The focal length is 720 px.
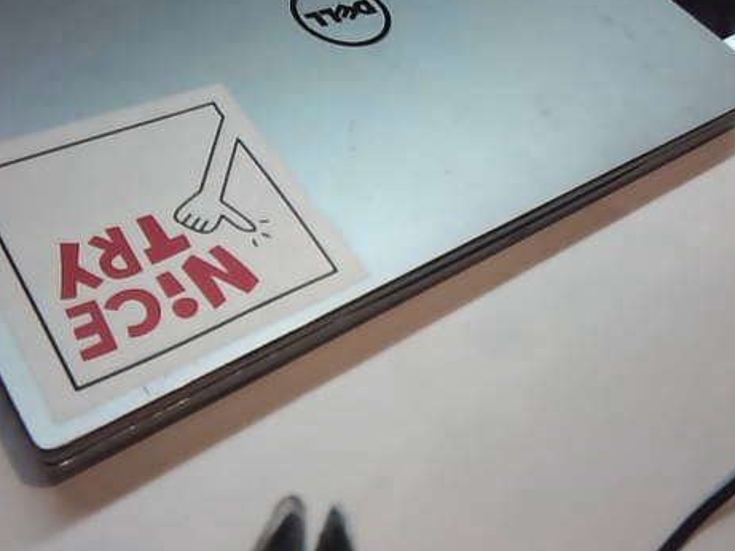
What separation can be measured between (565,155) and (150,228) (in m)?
0.148

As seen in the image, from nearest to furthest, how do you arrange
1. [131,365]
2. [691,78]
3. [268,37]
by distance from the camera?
1. [131,365]
2. [268,37]
3. [691,78]

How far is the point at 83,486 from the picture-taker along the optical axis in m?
0.183

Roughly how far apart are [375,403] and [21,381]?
0.092 metres

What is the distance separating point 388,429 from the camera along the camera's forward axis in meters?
0.207

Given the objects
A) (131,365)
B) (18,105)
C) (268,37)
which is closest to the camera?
(131,365)

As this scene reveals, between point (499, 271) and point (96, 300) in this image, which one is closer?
point (96, 300)

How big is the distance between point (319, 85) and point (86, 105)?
3.08 inches

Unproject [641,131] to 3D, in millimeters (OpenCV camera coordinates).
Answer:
(107, -56, 279)

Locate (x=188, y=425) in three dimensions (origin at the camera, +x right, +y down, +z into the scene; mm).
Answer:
(-48, 40, 197)

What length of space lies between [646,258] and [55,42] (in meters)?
0.221

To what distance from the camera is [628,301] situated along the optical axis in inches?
9.90

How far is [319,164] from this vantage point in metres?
0.236

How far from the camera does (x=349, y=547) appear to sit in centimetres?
18.6

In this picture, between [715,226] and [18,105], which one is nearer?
[18,105]

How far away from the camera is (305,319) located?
0.201m

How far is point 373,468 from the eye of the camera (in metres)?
0.199

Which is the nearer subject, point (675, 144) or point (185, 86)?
point (185, 86)

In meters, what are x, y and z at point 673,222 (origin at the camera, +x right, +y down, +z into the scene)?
(0.119, -0.021, 0.280)

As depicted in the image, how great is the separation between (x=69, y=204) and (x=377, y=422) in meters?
0.107

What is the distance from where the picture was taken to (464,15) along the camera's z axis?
301 mm

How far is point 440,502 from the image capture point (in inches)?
7.76

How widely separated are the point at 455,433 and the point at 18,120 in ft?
0.529
